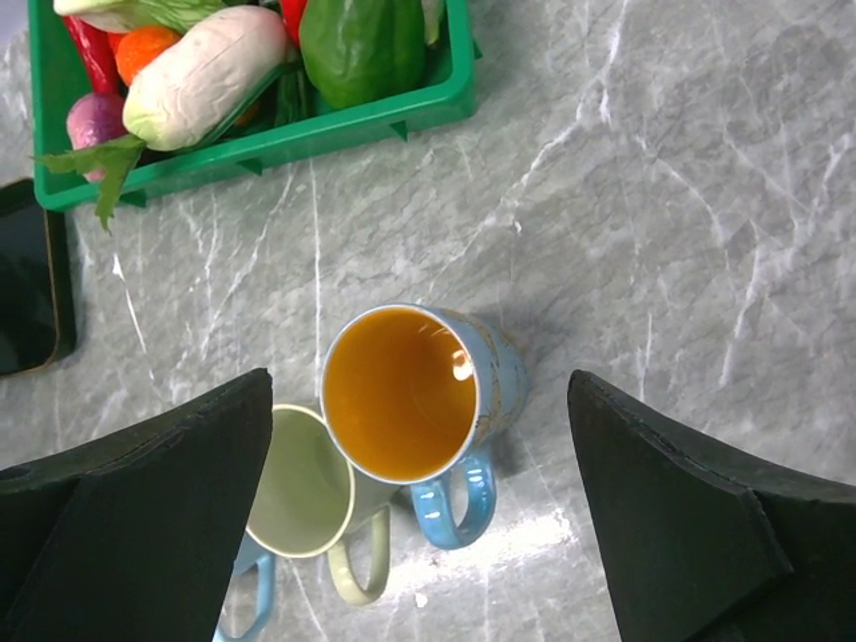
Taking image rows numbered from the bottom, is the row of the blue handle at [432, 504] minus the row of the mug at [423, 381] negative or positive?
negative
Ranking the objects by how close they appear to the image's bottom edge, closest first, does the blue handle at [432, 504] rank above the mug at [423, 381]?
yes
